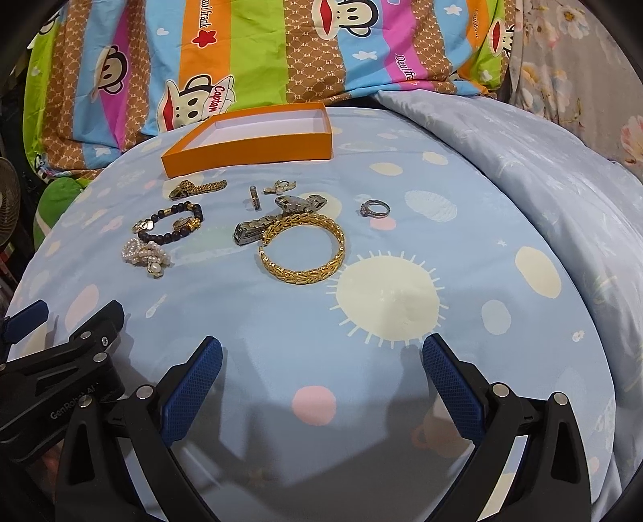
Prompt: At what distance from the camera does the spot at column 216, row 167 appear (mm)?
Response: 253 mm

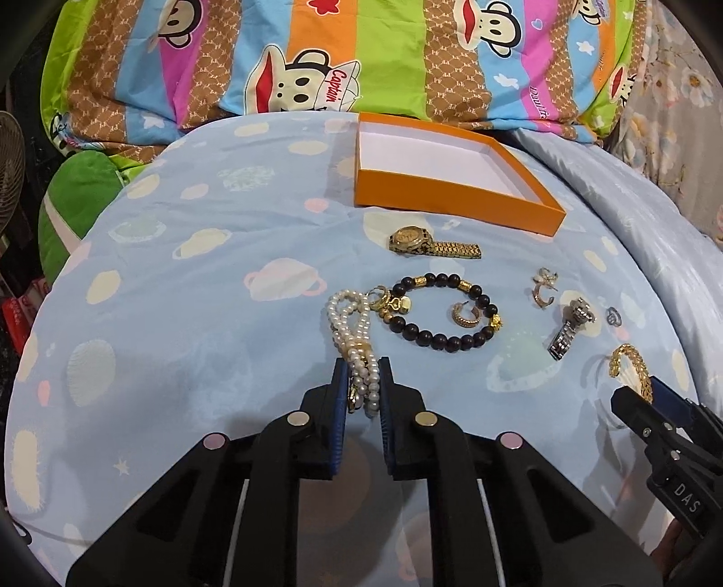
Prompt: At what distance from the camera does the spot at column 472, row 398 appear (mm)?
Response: 125 mm

